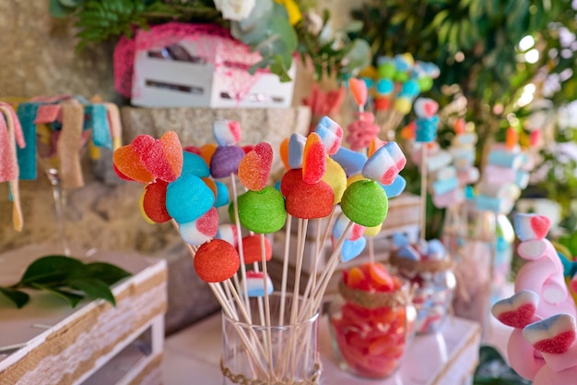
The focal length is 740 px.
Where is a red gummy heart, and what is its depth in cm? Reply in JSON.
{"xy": [313, 159], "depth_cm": 57.2}
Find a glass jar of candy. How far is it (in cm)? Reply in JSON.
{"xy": [371, 321], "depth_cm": 77.6}
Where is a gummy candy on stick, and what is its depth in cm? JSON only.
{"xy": [424, 137], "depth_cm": 87.7}
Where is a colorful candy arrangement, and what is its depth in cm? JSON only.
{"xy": [260, 209], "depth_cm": 58.8}
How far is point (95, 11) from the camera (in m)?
0.771
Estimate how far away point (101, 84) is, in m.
0.888
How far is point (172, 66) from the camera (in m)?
0.828
